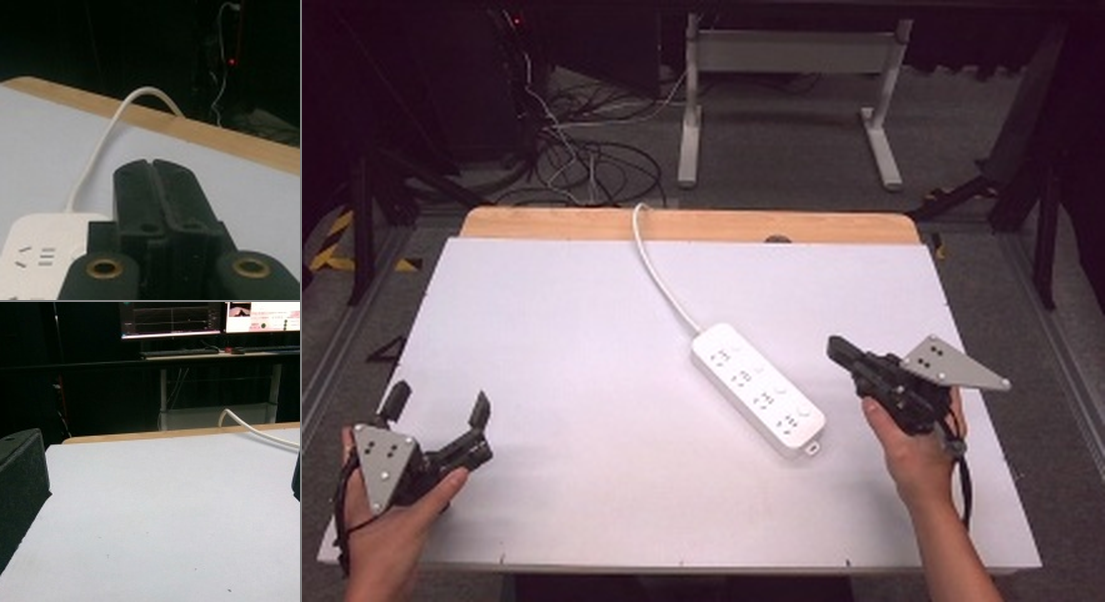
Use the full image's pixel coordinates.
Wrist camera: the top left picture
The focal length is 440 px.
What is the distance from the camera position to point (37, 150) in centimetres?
45.6

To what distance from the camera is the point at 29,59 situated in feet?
5.181

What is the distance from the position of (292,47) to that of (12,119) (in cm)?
184.8

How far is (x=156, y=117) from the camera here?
0.591 m

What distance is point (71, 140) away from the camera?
47.9 cm

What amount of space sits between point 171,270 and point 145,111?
21.23 inches

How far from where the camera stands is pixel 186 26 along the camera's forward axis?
5.696ft

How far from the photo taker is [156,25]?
1704 mm

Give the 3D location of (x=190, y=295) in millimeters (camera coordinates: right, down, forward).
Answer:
(7, 26, 78)

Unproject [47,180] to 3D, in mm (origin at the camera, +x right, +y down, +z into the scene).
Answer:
(-96, 28, 398)

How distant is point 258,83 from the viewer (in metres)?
2.297

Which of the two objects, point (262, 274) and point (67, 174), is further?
point (67, 174)

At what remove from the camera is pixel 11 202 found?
1.190 feet

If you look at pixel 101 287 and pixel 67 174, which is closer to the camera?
pixel 101 287

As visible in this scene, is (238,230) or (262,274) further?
(238,230)

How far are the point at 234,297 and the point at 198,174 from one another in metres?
0.355
